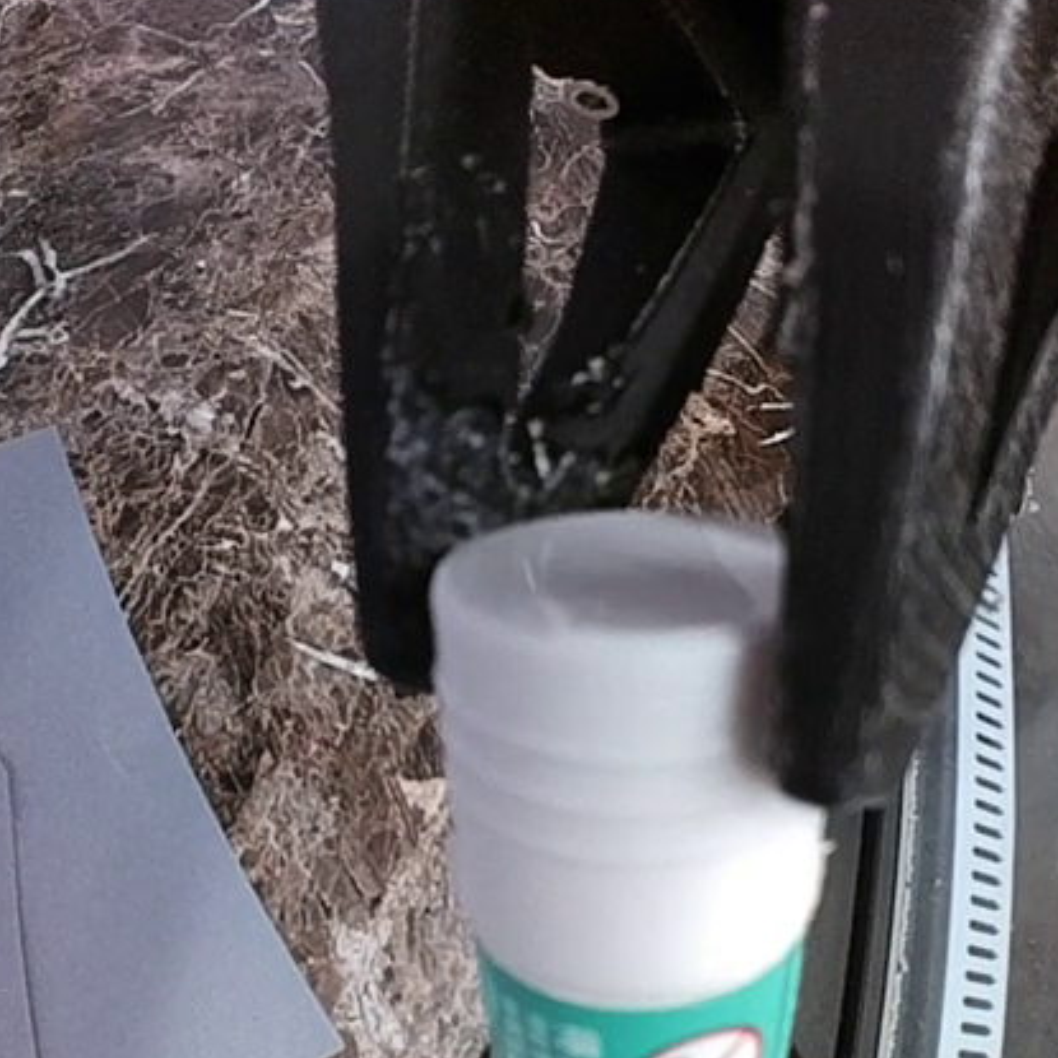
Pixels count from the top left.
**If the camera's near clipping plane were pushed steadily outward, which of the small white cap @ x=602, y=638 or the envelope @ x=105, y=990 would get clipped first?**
the small white cap

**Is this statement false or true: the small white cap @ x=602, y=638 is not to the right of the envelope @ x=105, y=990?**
false

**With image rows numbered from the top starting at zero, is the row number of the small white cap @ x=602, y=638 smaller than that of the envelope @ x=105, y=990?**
yes

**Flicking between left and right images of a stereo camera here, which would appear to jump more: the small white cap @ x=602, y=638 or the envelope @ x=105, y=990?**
the small white cap

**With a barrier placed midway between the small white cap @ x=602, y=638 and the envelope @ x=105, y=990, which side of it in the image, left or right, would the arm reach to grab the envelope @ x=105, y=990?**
left

